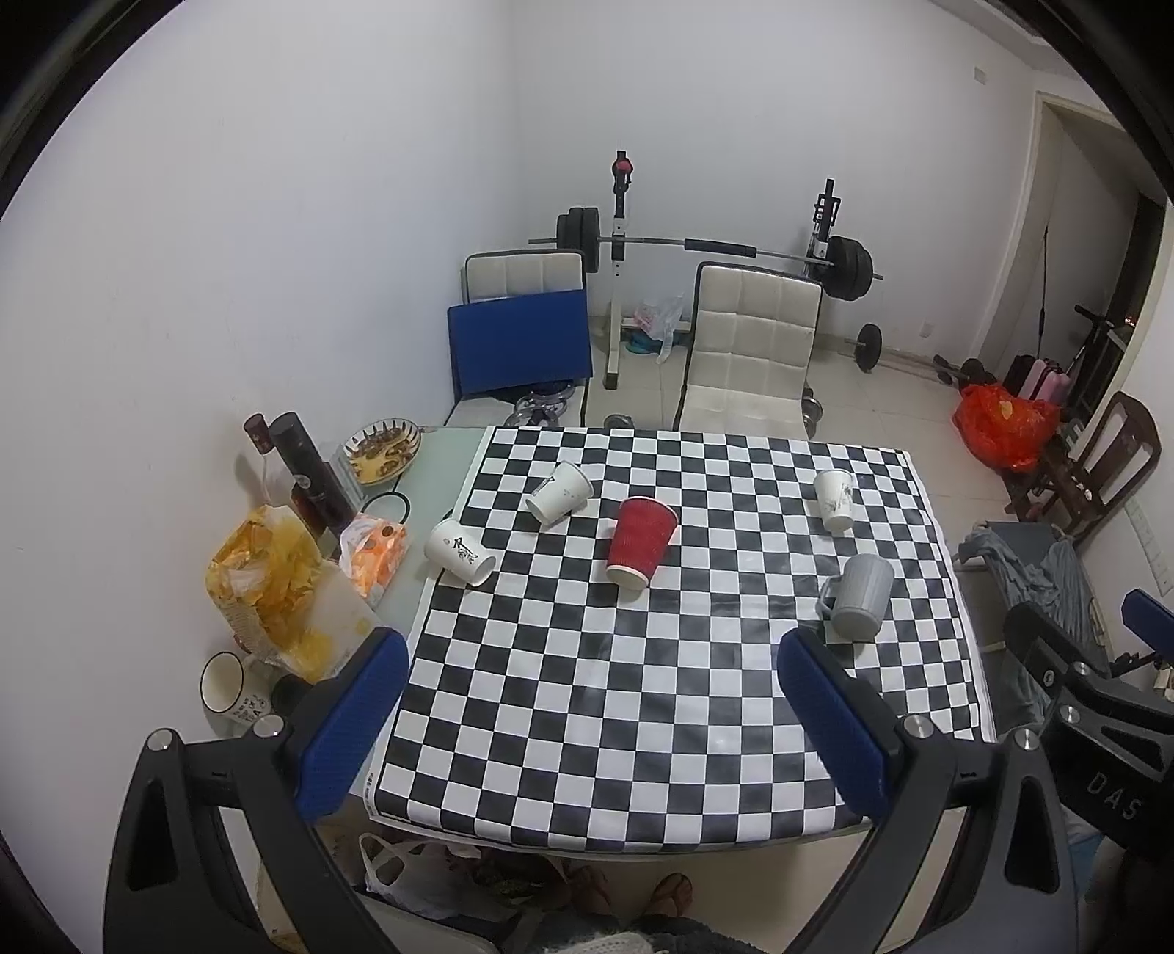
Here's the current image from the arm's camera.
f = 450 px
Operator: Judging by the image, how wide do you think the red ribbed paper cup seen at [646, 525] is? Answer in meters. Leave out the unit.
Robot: 0.073
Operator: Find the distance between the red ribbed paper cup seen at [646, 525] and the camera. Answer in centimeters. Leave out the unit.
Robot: 61.7
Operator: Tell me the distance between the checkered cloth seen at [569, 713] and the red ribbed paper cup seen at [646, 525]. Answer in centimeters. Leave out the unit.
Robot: 27.2
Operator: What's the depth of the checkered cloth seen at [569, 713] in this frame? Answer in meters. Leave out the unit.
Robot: 0.513
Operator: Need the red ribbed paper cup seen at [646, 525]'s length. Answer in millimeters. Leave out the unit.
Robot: 126
